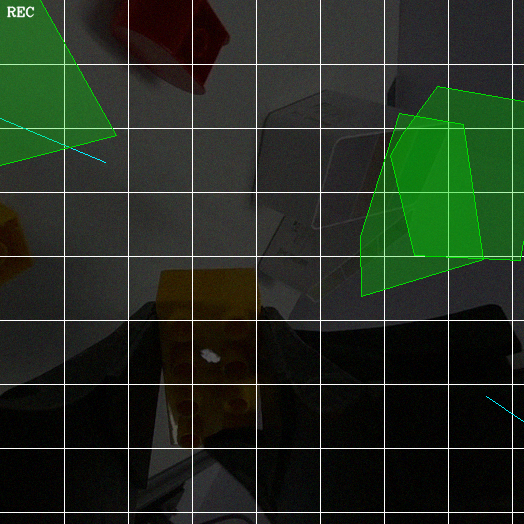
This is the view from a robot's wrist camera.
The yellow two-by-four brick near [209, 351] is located 1.6 cm from the end effector's fingertips.
